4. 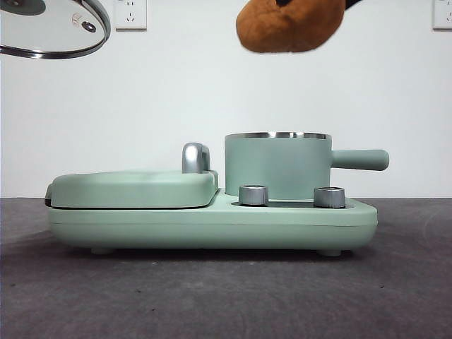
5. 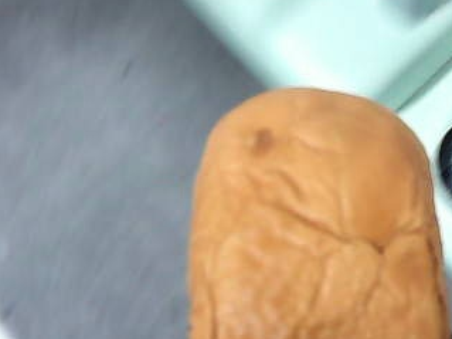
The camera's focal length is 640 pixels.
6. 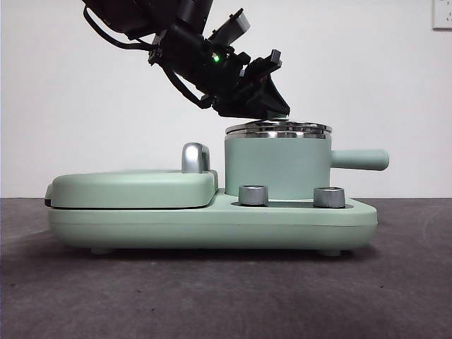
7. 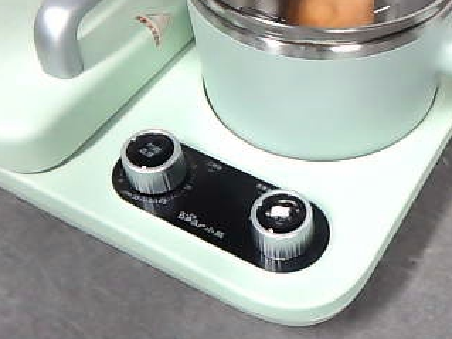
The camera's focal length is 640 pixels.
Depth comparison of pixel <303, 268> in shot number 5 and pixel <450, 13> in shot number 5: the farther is pixel <450, 13> in shot number 5.
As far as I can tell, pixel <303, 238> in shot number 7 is 330 millimetres from the camera.
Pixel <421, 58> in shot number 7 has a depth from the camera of 332 millimetres.
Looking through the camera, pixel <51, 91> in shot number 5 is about 432 millimetres away.
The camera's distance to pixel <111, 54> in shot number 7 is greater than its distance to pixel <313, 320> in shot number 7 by 74 millimetres.
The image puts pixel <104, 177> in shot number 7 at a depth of 384 millimetres.
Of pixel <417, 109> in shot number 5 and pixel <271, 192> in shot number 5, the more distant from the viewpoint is pixel <417, 109> in shot number 5.
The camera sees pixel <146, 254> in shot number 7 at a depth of 363 millimetres.
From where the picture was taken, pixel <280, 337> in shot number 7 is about 365 millimetres away.
